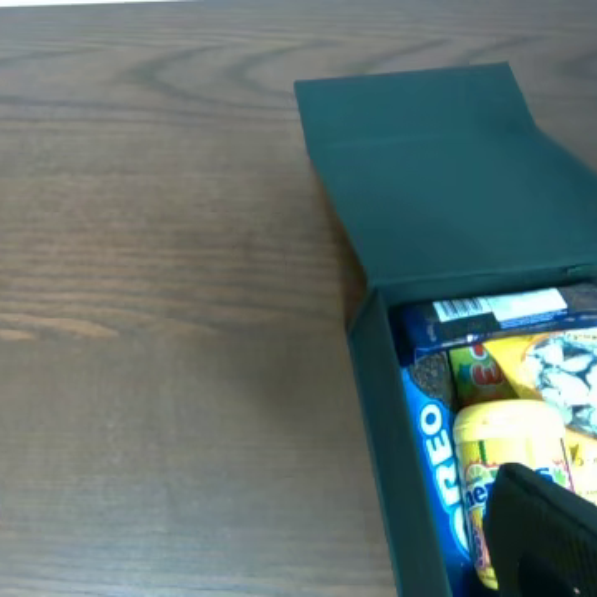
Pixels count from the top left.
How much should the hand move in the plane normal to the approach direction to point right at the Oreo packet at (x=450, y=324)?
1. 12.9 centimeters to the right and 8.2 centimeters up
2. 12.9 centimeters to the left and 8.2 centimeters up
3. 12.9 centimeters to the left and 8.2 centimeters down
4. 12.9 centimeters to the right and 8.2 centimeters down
4

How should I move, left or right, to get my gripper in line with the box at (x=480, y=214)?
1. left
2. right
2

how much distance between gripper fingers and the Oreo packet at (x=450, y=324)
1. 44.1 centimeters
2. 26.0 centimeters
2

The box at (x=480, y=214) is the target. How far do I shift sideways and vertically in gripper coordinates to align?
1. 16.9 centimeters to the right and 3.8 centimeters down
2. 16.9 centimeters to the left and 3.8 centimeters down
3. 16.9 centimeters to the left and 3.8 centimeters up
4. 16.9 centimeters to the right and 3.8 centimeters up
1

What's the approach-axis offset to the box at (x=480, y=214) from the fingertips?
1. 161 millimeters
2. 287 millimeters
2

